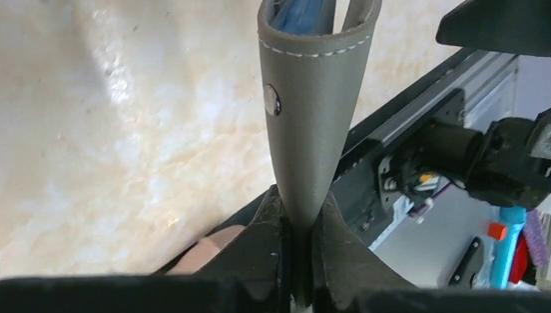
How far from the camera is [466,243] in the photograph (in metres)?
0.74

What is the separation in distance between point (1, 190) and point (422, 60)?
1.345 ft

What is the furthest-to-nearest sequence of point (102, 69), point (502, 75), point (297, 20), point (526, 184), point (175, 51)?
1. point (502, 75)
2. point (526, 184)
3. point (175, 51)
4. point (102, 69)
5. point (297, 20)

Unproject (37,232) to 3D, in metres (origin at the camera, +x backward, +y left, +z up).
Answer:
(-0.234, 0.125, -0.040)

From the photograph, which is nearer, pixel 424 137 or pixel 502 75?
pixel 424 137

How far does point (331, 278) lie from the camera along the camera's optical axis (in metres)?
0.07

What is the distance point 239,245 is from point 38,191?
0.18 meters

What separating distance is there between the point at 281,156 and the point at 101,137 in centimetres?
17.6

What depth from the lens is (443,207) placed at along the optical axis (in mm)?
617

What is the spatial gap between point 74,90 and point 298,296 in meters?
0.18

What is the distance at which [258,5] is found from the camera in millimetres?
290

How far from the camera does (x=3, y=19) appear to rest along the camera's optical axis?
19.6 centimetres

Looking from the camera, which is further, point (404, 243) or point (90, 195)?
point (404, 243)

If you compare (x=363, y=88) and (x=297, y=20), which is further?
(x=363, y=88)

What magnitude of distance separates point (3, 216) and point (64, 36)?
0.306 ft

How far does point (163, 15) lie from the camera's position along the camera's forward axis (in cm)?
24.7

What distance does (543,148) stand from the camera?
12.1 centimetres

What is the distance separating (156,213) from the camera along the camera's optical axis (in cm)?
28.2

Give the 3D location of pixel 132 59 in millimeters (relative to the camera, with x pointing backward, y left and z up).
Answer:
(-242, 79, 54)

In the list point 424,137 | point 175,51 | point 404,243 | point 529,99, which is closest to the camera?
point 175,51

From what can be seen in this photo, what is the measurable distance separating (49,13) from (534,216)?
93.7 centimetres

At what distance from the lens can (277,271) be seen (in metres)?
0.08

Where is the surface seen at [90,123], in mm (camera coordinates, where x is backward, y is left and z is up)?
(-237, 99, 18)
